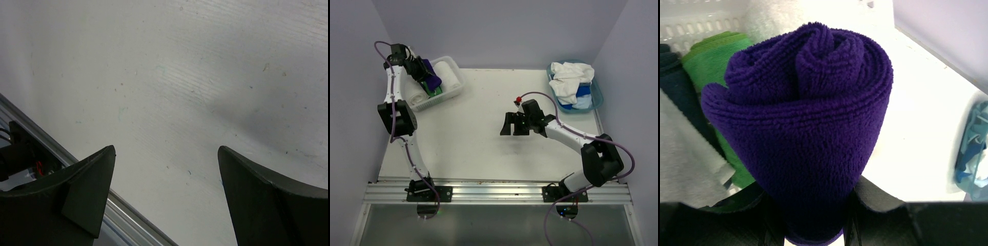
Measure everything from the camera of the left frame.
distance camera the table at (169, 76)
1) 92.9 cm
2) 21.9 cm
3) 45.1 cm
2

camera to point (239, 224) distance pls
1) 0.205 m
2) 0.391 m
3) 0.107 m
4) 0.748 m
3

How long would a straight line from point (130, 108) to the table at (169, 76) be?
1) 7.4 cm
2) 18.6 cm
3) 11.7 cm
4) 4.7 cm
1

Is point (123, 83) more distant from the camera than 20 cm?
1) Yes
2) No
1

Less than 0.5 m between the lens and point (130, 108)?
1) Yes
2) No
1

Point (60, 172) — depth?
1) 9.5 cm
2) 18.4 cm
1

